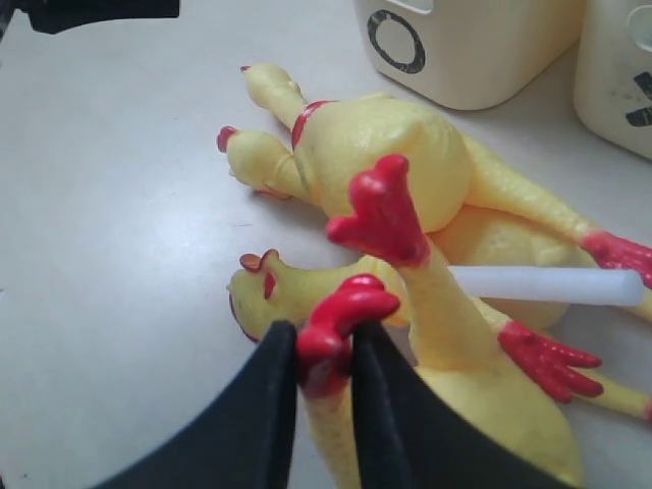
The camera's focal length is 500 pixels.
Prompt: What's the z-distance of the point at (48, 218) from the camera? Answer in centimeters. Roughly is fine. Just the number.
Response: 45

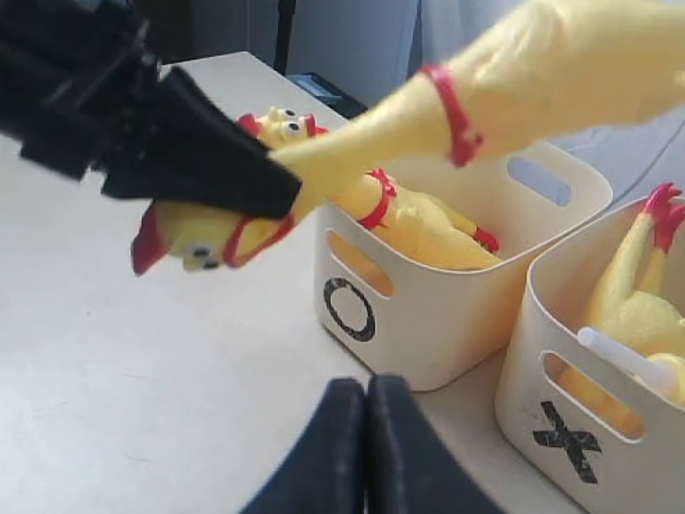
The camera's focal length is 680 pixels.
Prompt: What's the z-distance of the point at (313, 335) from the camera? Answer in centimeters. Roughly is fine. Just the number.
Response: 62

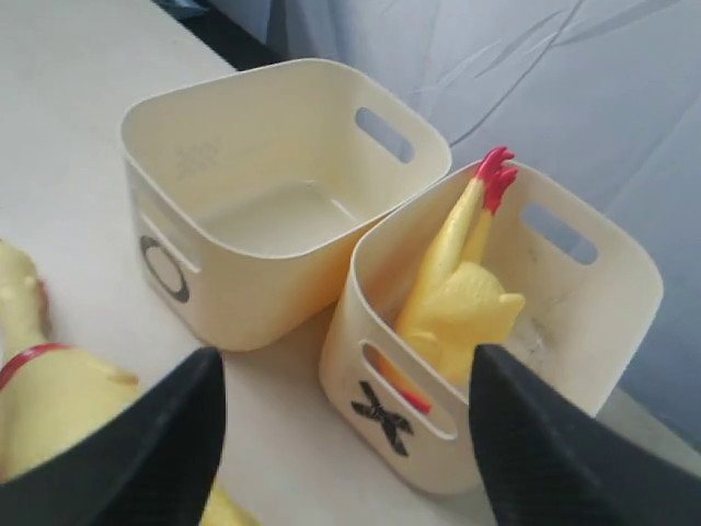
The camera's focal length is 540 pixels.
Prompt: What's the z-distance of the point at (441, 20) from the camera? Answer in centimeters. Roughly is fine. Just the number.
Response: 64

